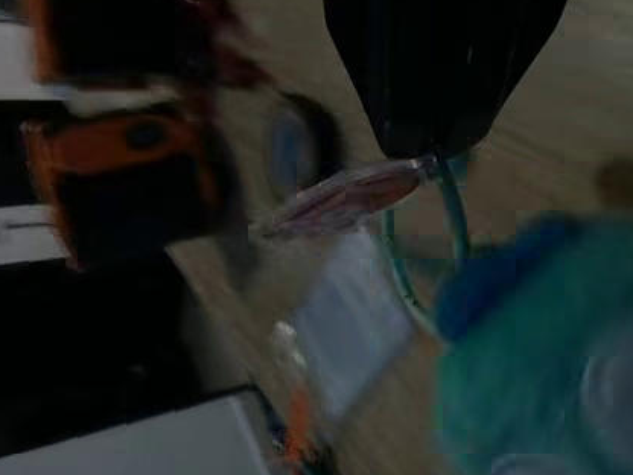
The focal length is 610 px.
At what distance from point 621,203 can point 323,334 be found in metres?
0.19

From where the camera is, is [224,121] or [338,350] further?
[224,121]

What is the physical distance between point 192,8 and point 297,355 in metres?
0.22

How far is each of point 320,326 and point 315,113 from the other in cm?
10.7

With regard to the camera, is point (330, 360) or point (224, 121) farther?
point (224, 121)

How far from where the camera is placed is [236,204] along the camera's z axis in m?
0.39

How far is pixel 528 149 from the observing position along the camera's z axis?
0.570 feet

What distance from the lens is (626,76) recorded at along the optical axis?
0.15 metres

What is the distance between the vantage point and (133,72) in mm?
390

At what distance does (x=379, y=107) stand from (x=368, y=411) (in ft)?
0.75

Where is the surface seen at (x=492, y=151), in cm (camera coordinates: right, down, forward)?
(5.5, -2.7, 18.8)

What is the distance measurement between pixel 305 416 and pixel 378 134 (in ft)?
0.94

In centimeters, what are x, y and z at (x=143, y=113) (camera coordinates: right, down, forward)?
(-10.7, -7.7, 39.2)

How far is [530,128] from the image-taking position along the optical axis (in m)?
0.17

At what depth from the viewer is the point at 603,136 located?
0.15 metres

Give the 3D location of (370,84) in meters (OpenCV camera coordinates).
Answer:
(0.007, -0.020, 0.081)

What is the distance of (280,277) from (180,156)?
101 mm

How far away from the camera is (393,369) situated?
10.34 inches

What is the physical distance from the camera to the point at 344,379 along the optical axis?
30.3cm

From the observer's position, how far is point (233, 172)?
0.39 meters
